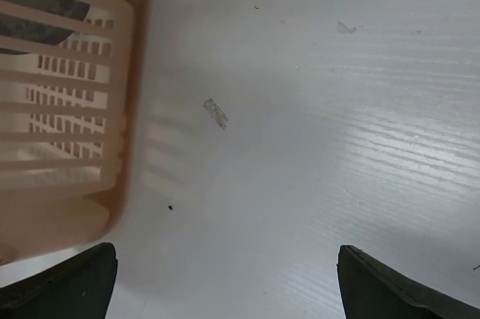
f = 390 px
1. To center the gripper on the rack at pixel x=118, y=97, go left or right? Tell me briefly.
Left, as far as I can tell.
2. Along the gripper's pointing direction, would the rack at pixel x=118, y=97 lie beyond a 480 mm advance? Reply YES or NO.
NO.
